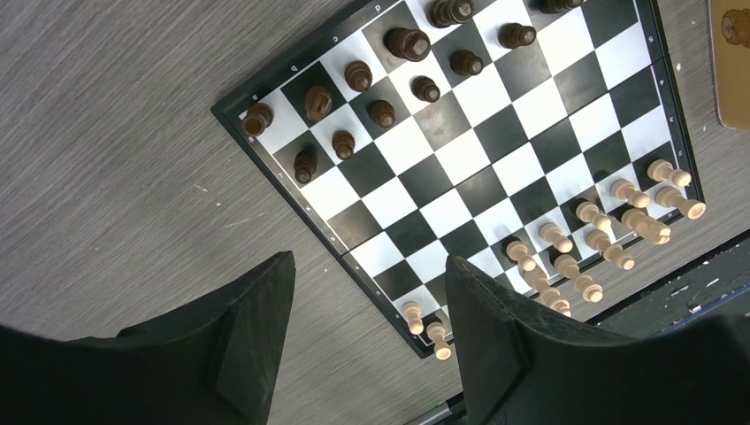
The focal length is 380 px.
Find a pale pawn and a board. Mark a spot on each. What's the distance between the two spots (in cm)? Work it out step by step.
Pale pawn: pixel (670, 198), depth ≈ 30.1 cm
Board: pixel (485, 166), depth ≈ 28.4 cm
Difference in the image plane ≈ 15.4 cm
Depth difference = 30.1 − 28.4 = 1.7 cm
Distance = √(difference in the image plane² + depth difference²) = √(15.4² + 1.7²) = 15.5 cm
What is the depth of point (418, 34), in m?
0.197
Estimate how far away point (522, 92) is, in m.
0.263
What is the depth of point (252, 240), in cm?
31.0
